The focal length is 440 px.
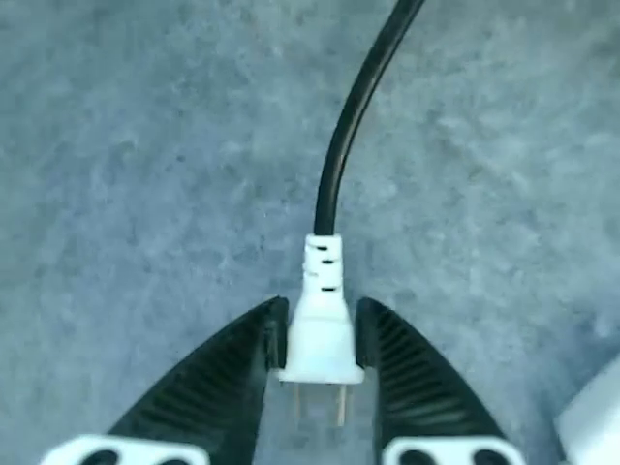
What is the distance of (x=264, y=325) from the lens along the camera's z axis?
11.2cm

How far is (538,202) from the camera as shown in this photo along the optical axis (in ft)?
0.39

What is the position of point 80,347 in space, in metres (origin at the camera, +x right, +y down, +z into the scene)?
(-0.085, 0.041, 0.156)

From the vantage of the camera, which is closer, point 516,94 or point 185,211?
point 516,94

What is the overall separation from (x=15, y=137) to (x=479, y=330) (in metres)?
0.16

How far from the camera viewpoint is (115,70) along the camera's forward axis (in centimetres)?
13.6

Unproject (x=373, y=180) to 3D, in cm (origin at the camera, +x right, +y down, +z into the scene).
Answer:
(1.5, -1.5, 12.7)

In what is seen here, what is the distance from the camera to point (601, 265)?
4.69 inches

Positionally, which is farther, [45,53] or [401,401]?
[45,53]

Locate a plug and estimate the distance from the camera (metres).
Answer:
(321, 340), 0.112 metres

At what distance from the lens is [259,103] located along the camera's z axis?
0.13 meters

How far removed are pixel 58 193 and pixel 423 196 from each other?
0.390 ft

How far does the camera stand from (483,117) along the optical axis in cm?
11.9

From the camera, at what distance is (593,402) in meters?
0.12

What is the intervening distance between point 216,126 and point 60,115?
0.175 ft

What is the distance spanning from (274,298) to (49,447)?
11.6cm

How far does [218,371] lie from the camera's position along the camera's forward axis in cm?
9.5

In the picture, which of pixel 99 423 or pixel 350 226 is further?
pixel 99 423
